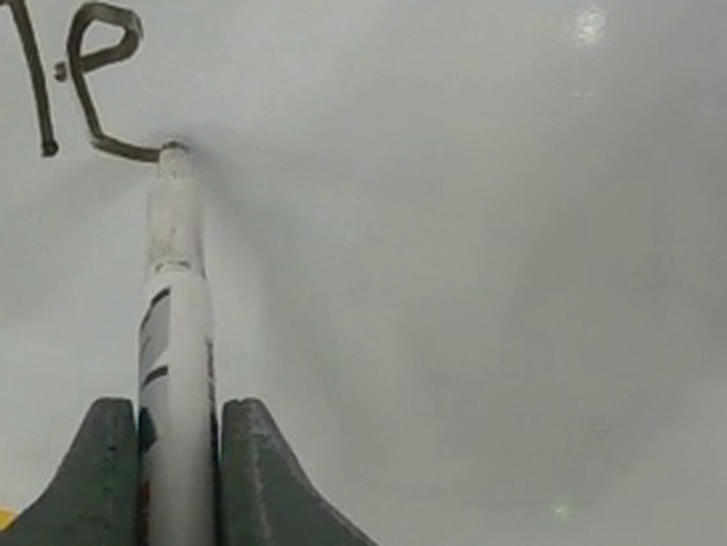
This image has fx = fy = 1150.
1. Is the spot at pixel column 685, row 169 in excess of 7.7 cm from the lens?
yes
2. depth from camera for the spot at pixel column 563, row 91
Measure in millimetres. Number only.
174
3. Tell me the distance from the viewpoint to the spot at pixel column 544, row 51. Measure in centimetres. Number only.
17.0
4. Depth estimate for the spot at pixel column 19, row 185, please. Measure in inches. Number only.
7.4
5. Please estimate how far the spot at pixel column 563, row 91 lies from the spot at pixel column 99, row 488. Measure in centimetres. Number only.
9.9
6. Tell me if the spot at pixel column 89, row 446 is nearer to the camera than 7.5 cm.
no
